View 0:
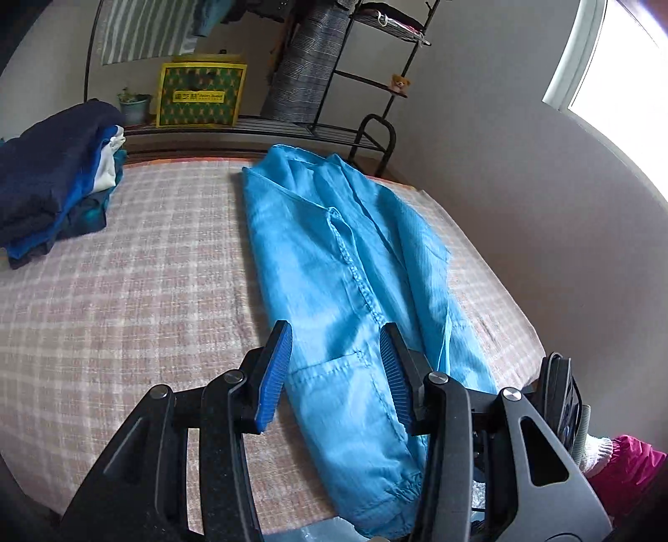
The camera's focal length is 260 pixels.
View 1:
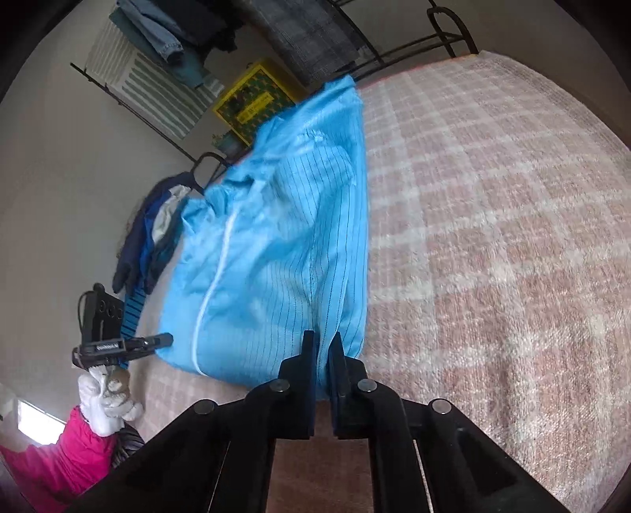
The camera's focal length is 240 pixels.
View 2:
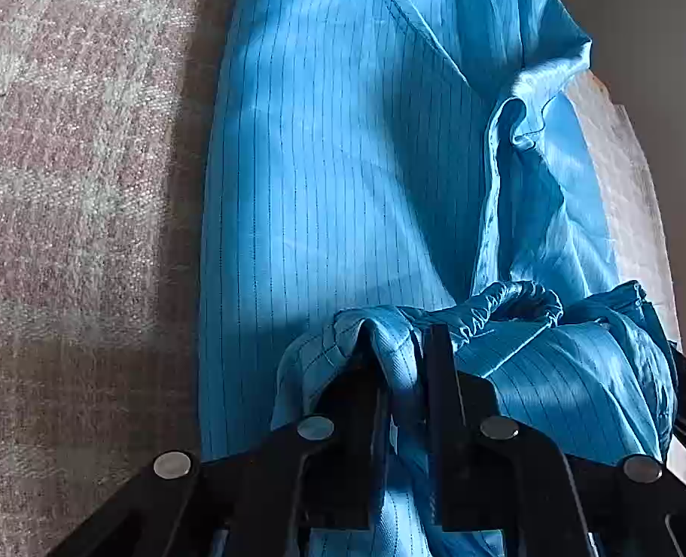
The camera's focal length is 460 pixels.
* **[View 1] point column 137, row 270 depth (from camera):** 20 inches
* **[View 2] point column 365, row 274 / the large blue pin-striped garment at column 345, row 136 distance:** 2 inches
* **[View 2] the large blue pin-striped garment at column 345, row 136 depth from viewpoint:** 7 inches
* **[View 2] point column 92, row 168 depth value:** 5 inches
